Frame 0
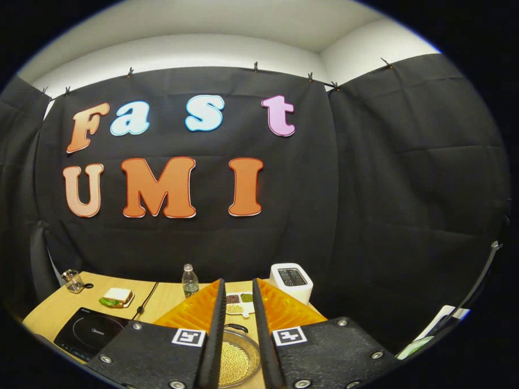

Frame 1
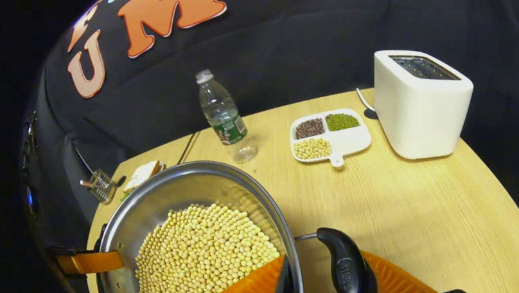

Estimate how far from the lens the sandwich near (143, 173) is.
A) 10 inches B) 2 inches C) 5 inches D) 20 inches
D) 20 inches
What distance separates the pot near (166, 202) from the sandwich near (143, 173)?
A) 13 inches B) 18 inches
A) 13 inches
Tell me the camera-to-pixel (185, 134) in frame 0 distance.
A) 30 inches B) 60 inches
A) 30 inches
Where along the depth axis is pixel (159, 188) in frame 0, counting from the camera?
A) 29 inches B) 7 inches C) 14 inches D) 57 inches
A) 29 inches
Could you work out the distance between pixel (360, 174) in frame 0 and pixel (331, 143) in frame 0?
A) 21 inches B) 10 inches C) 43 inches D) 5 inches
B) 10 inches
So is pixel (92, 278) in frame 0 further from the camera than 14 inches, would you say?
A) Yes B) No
A) Yes
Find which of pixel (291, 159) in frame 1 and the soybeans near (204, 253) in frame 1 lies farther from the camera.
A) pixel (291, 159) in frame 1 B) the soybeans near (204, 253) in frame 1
A) pixel (291, 159) in frame 1
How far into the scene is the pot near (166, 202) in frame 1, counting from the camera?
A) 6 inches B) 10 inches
B) 10 inches
